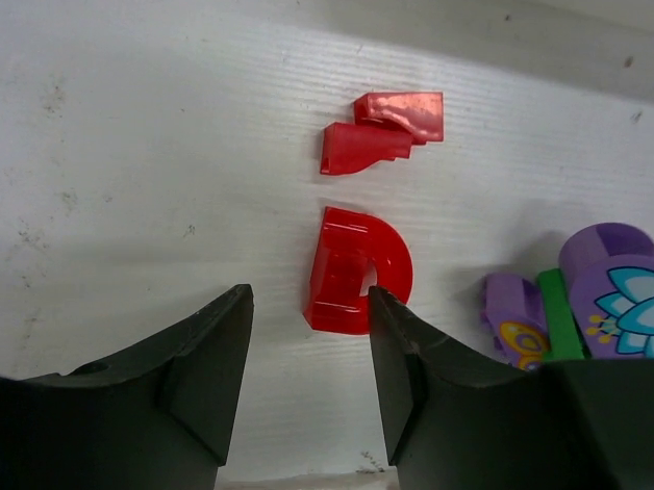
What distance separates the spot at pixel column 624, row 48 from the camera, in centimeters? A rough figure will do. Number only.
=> 19
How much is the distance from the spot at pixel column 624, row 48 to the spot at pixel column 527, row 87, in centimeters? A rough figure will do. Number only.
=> 6
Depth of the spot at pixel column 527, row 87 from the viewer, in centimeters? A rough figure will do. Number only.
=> 18
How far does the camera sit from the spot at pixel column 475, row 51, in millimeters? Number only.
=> 175
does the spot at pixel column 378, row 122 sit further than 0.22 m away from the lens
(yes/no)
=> No
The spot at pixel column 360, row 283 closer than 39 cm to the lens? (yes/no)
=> Yes
